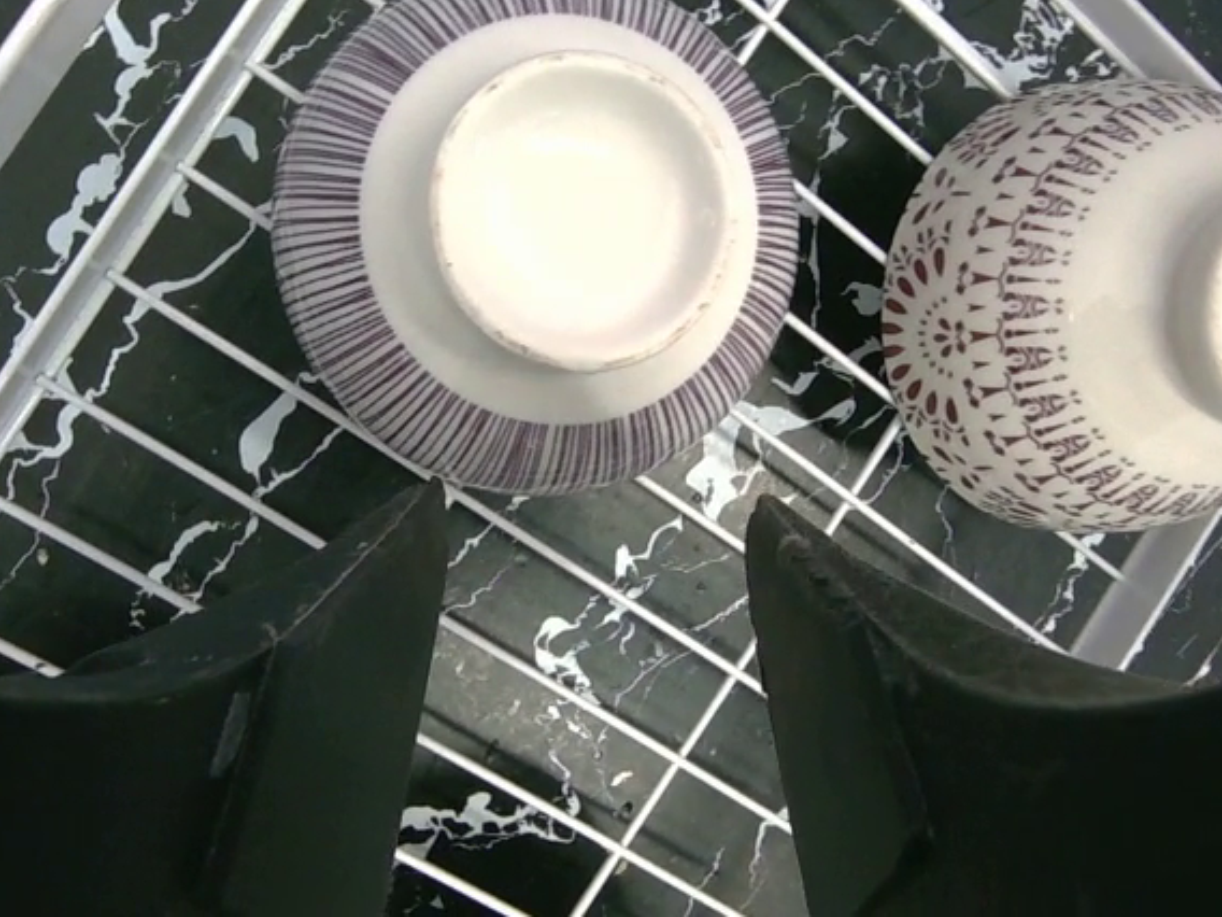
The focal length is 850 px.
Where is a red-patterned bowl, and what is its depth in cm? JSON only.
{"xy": [1102, 304], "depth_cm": 16.7}
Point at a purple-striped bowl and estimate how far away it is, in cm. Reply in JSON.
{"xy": [543, 250], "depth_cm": 13.2}
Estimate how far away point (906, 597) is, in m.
0.096
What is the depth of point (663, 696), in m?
0.254
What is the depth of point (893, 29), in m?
0.245
